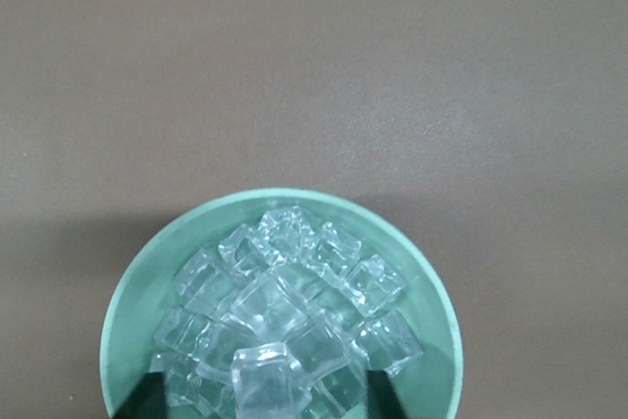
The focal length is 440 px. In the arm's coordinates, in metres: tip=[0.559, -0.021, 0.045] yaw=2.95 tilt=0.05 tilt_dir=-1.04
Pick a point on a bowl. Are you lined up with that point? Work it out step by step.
Bowl: pixel (126, 309)
Going straight down, the gripper lands at: (269, 369)
Offset right in the image ≈ -0.053 m
Offset up in the image ≈ 0.030 m
Image right, in the arm's axes = (cos(yaw), sin(yaw)) = (cos(2.95), sin(2.95)) = (-0.982, 0.190)
Image up, in the arm's axes = (-sin(yaw), cos(yaw)) = (-0.190, -0.982)
Move = offset right × image right + offset up × image up = -0.053 × (-0.982, 0.190) + 0.030 × (-0.190, -0.982) = (0.046, -0.040) m
New position = tip + move = (0.559, -0.021) + (0.046, -0.040) = (0.605, -0.061) m
Length of the move = √(0.046² + (-0.040)²) = 0.061 m
Lined up (within 0.02 m)? 0.061 ≥ 0.02, so no
